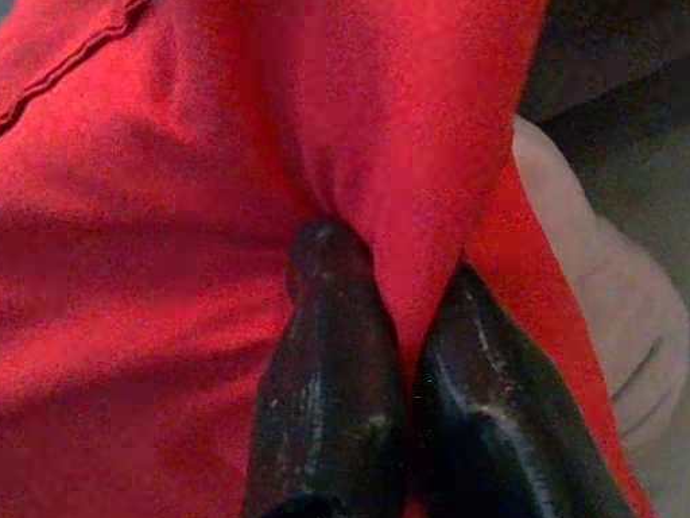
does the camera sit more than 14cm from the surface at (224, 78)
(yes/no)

no

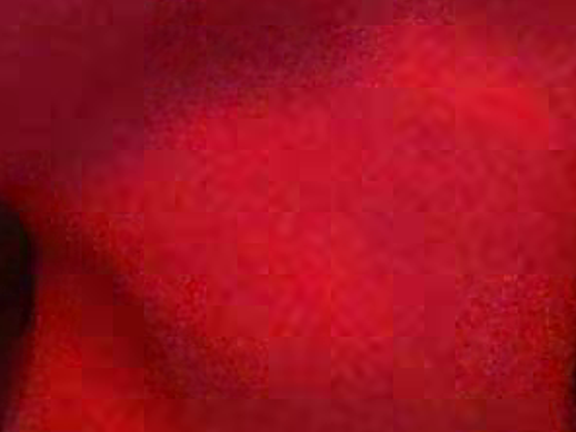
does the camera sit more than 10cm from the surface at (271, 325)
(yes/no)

no

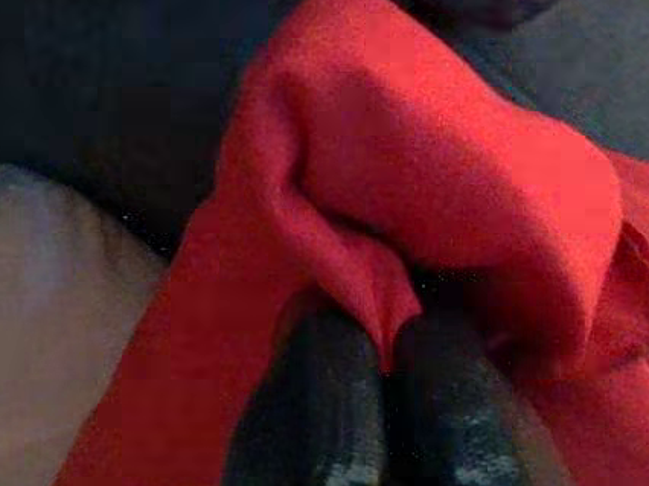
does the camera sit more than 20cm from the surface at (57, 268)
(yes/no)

yes

